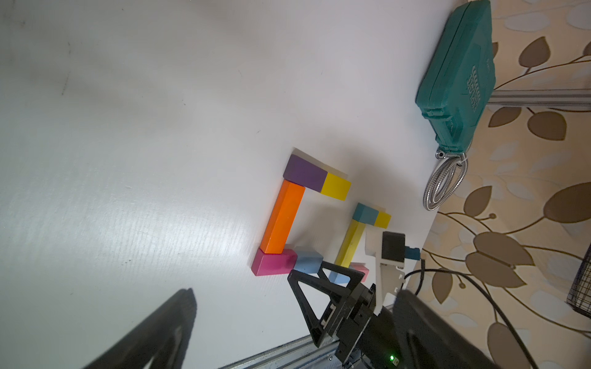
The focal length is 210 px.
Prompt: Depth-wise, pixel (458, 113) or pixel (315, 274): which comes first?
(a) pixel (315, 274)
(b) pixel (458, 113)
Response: a

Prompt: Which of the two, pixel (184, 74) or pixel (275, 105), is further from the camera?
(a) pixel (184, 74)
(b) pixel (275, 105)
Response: b

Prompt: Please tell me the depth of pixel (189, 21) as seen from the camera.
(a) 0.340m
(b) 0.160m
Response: b

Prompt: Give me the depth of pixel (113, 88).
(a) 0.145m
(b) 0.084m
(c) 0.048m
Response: a

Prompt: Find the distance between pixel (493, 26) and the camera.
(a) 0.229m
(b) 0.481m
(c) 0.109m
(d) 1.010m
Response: b

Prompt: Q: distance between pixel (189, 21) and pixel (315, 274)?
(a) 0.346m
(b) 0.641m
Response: a

